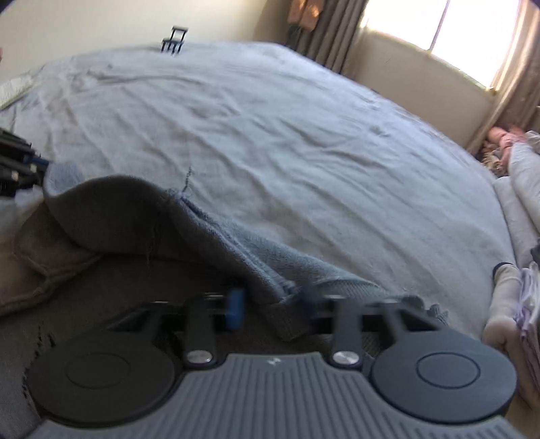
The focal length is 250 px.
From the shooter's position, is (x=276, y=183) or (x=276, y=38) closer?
(x=276, y=183)

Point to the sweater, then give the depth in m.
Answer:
[263, 270], 0.130 m

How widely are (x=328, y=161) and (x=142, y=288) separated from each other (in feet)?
0.96

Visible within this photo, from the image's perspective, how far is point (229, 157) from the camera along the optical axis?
11.08 inches

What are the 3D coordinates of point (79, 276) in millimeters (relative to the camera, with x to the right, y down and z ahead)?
(-130, 35, 128)

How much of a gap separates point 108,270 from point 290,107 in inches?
17.97

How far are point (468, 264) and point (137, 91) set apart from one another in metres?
0.62

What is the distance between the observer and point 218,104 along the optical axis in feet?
1.30

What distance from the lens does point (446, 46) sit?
1.34 meters

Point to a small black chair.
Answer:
[174, 41]

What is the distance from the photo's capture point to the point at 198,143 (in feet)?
0.94

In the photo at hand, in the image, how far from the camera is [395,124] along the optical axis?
67.9 centimetres

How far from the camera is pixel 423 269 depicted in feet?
0.77

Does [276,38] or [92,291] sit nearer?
[92,291]

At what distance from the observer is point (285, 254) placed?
0.456ft

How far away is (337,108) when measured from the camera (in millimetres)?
583

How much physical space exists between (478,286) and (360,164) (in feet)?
0.83

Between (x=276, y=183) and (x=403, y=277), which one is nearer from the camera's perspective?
(x=403, y=277)

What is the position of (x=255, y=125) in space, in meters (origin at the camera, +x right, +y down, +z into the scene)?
(-0.027, -0.151, 0.362)
